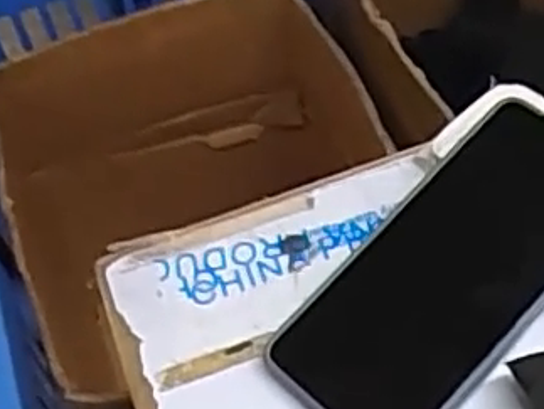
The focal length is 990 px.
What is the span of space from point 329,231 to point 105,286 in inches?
4.10

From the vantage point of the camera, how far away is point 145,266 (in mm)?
459

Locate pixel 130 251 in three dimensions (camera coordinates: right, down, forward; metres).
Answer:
(-0.065, 0.022, 0.465)

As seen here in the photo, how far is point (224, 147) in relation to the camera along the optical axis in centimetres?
118.2

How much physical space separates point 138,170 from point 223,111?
4.86 inches

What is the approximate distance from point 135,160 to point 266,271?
72.8 centimetres

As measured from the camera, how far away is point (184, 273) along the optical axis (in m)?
0.457

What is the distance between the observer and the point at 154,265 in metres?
0.458

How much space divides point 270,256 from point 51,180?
0.733m

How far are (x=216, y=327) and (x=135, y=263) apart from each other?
51 millimetres

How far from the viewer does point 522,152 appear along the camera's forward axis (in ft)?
1.426

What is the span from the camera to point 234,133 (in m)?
1.168

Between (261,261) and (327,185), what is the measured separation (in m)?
0.050

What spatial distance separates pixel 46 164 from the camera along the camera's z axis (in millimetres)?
1126

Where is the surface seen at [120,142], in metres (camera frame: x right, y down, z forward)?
(-0.168, -0.070, 1.126)

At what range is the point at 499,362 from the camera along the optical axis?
0.397m

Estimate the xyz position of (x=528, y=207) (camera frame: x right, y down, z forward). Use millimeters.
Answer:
(110, 1, 419)

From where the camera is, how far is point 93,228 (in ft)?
3.892
